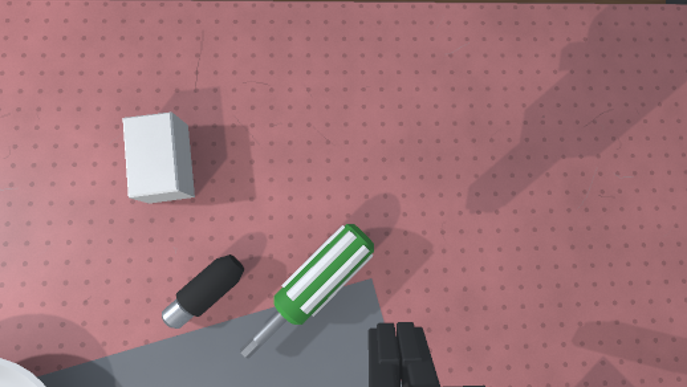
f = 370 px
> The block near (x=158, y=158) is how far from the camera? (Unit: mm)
216
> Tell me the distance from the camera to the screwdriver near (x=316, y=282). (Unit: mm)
200
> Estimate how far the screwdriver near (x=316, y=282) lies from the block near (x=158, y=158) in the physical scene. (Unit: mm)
111
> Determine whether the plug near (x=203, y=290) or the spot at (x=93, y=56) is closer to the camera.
plug near (x=203, y=290)
